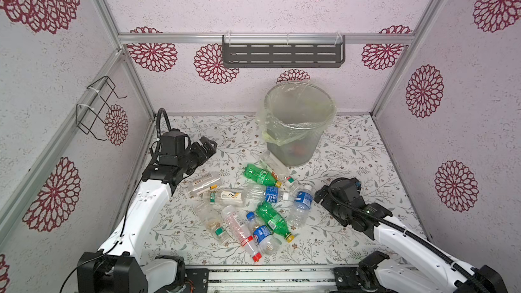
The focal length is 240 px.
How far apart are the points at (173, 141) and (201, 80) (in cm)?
58.9
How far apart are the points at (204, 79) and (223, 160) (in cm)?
39.3
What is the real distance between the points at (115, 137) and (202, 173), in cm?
38.4
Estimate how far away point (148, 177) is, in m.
0.557
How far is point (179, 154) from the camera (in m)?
0.637
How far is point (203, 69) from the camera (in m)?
1.082
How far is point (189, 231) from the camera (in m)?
0.857
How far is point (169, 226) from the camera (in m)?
0.870
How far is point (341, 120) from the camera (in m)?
1.216
